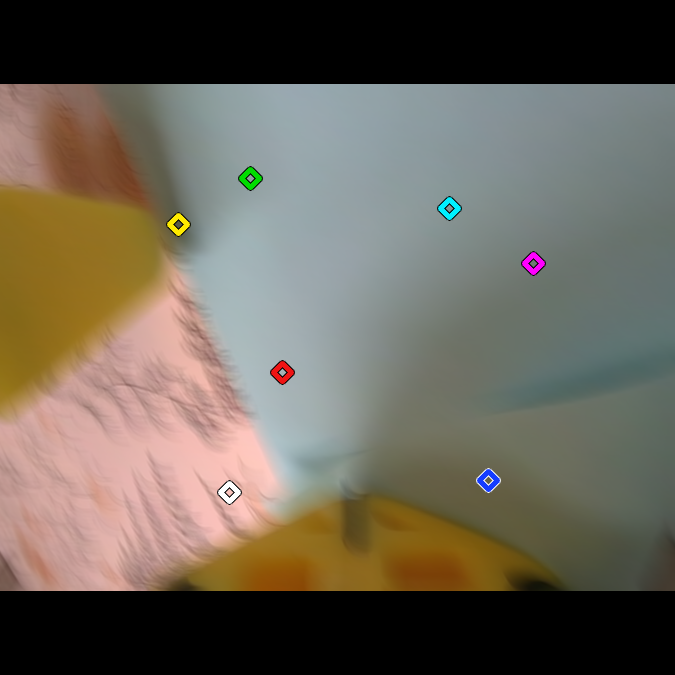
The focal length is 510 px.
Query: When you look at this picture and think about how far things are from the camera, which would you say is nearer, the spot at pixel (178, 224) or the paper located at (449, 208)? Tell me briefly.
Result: Looks like the paper located at (449, 208).
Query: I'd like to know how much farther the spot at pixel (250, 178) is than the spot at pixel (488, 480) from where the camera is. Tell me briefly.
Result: Something like 2.2 cm.
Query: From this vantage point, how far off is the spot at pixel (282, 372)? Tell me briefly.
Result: It's roughly 10.2 cm from the lens.
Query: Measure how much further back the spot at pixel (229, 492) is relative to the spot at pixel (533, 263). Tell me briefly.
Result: The spot at pixel (229, 492) is 7.1 cm farther back.
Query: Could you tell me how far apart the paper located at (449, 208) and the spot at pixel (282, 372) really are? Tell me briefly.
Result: Just about 5.0 cm.
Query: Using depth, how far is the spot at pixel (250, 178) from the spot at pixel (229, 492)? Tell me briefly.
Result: Somewhere around 7.9 cm.
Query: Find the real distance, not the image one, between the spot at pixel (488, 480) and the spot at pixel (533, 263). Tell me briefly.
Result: Around 3.1 cm.
